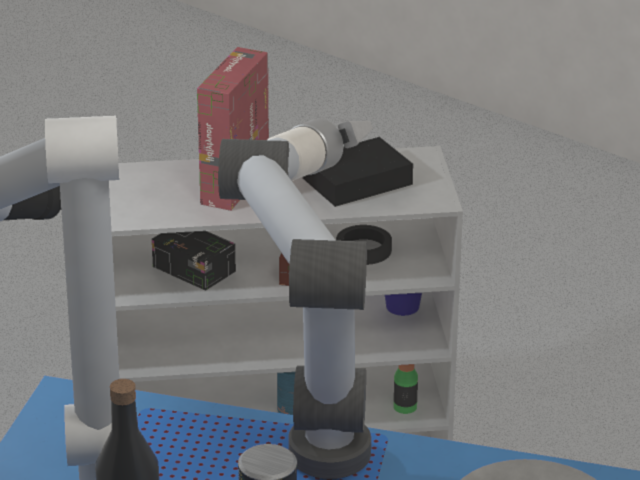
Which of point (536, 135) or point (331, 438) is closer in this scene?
point (331, 438)

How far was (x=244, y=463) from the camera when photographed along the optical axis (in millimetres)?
2677

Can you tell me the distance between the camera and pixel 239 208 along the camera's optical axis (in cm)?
371.6

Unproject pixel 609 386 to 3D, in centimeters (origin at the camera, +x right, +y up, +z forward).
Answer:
(62.6, -31.7, 460.5)

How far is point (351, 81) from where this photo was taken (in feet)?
19.182

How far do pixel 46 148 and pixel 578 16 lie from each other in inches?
123.76

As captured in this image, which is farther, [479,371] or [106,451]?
[479,371]

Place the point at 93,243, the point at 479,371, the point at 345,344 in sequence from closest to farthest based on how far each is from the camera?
the point at 93,243
the point at 345,344
the point at 479,371

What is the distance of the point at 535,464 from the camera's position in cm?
283.3

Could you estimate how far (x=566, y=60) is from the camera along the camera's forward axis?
5470 mm

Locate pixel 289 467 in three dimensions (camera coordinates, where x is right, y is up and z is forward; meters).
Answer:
(-0.038, -0.285, 2.670)

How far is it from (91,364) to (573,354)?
2.300m

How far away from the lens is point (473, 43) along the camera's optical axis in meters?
5.643

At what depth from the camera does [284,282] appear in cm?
378.3

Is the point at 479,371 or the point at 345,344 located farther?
the point at 479,371

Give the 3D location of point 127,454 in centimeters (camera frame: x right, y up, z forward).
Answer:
(-22.7, -25.3, 251.1)

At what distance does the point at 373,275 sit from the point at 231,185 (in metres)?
0.913

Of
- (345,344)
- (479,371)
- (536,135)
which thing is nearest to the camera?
(345,344)

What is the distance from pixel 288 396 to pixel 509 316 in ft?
3.409

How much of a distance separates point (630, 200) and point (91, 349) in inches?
115.56

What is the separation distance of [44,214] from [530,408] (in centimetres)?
201.7

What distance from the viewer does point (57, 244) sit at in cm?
510.3

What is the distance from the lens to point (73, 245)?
2.502m
